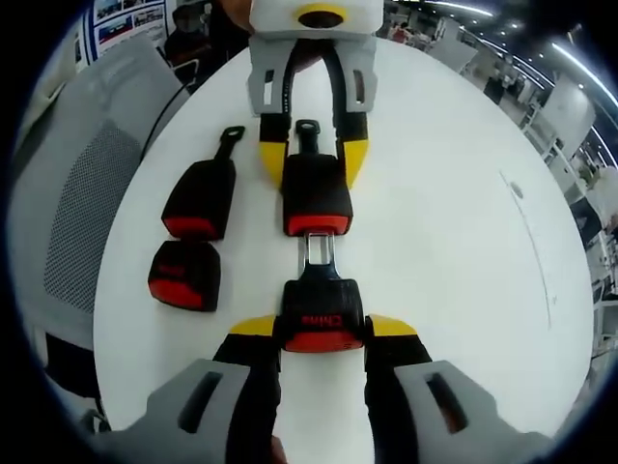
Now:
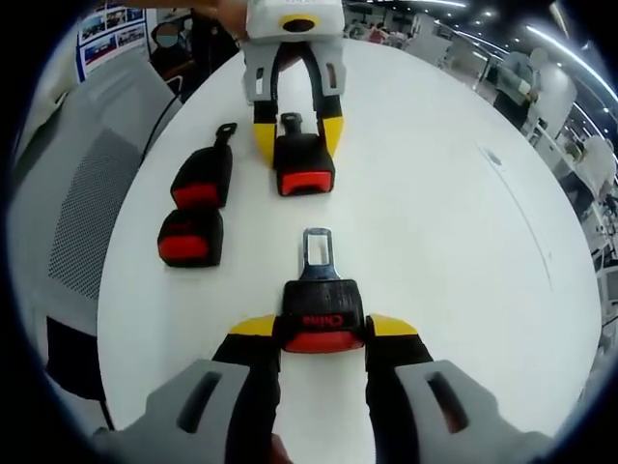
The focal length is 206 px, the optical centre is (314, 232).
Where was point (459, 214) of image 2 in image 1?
[478, 258]
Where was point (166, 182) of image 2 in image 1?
[162, 195]
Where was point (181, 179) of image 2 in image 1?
[173, 204]
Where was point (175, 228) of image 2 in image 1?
[166, 272]
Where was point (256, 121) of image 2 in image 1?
[262, 138]
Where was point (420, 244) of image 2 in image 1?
[435, 297]
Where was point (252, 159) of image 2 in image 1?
[258, 177]
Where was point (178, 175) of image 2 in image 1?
[171, 197]
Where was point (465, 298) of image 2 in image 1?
[469, 353]
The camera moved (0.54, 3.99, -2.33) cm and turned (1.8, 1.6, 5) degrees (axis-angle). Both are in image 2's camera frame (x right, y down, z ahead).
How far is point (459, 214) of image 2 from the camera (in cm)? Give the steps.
Same point in image 1: (478, 258)
Lens distortion: too large to triangulate
Depth by eye ≈ 19.7 cm
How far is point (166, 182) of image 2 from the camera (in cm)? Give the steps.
Same point in image 1: (162, 195)
Lens distortion: too large to triangulate
Depth by eye ≈ 19.4 cm
